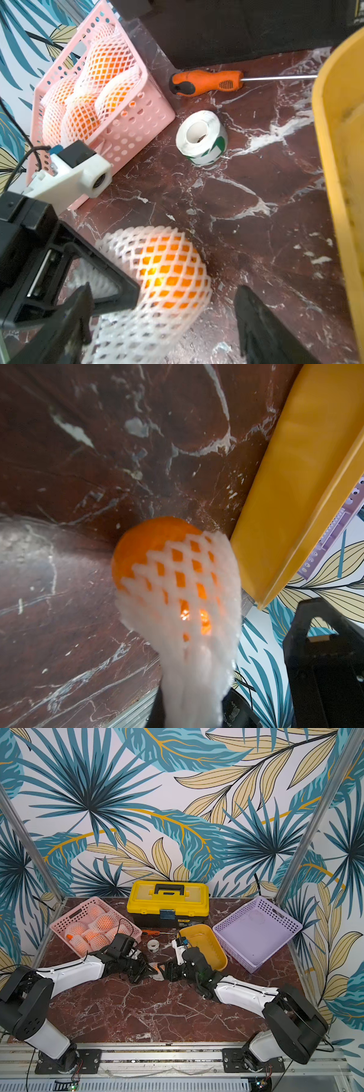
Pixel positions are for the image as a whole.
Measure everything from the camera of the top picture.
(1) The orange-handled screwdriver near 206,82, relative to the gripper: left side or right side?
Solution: right
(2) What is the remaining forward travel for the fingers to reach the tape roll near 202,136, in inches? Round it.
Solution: ~7 inches
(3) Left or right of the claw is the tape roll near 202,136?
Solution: right
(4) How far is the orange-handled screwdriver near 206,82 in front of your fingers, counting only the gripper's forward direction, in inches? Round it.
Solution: ~9 inches
